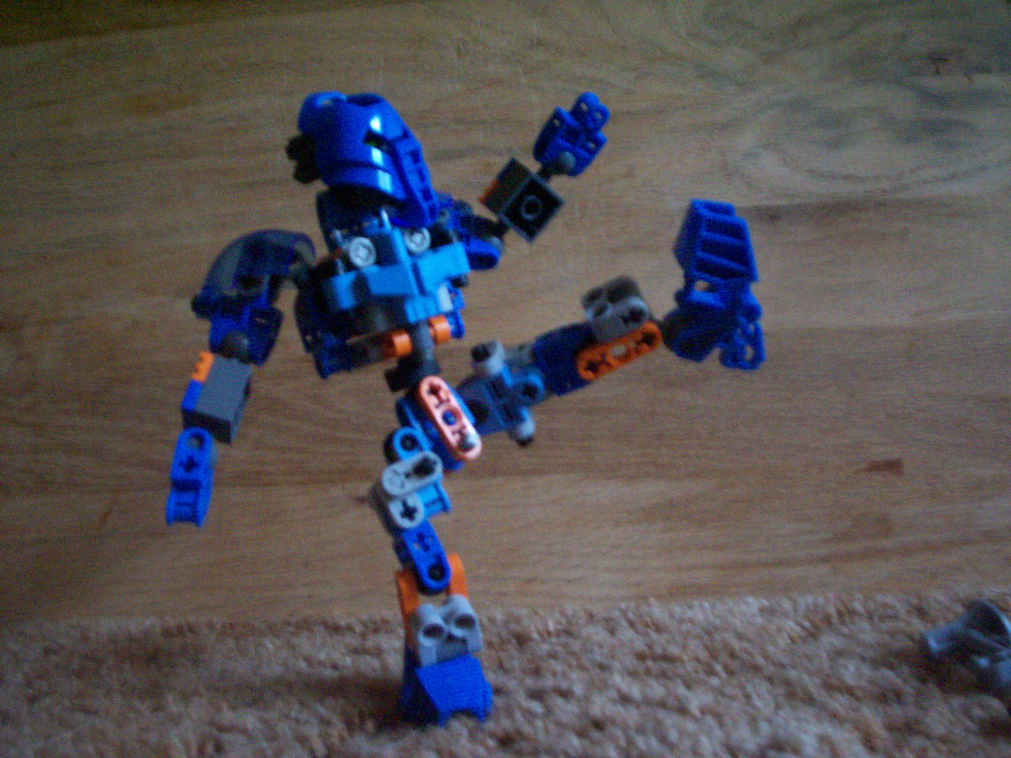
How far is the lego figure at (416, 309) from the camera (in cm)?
27.3
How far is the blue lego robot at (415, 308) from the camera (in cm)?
27.3
